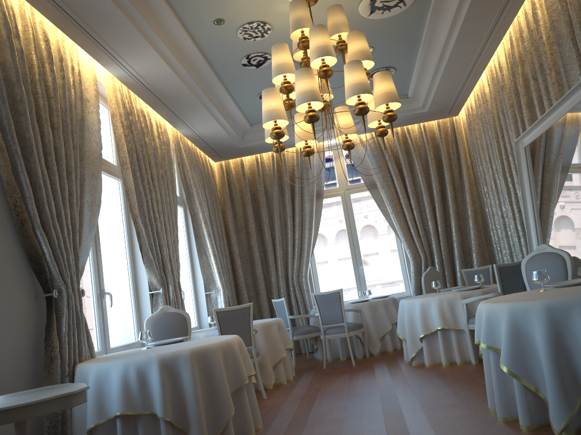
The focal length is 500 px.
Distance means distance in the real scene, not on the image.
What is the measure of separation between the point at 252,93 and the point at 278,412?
192 inches

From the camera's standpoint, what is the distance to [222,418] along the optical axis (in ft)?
13.1

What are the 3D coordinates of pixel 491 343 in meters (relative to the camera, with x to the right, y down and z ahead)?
(1.46, 0.92, 3.66)

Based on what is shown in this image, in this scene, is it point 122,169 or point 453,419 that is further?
point 122,169

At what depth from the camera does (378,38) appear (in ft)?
22.2

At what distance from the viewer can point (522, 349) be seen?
11.1 feet

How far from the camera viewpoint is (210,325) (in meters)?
8.80

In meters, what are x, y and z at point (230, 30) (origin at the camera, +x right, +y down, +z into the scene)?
(-0.72, -2.23, 5.99)

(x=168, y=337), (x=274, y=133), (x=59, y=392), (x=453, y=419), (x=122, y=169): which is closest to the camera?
(x=59, y=392)

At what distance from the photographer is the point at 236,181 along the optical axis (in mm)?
10499

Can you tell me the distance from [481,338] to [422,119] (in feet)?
21.9

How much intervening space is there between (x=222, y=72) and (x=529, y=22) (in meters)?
3.97

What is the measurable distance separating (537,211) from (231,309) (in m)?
3.90

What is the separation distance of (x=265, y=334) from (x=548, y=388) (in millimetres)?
3982

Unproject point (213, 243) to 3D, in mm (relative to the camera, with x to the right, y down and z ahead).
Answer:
(-1328, 456, 8692)

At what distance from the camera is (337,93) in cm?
846

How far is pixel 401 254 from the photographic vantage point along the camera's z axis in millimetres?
10060

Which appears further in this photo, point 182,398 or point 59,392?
point 182,398

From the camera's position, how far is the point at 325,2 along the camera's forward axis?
18.8 feet

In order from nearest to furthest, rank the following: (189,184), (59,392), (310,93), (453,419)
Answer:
(59,392) < (453,419) < (310,93) < (189,184)

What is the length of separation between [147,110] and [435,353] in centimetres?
518

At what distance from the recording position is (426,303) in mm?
6305

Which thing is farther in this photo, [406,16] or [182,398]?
[406,16]
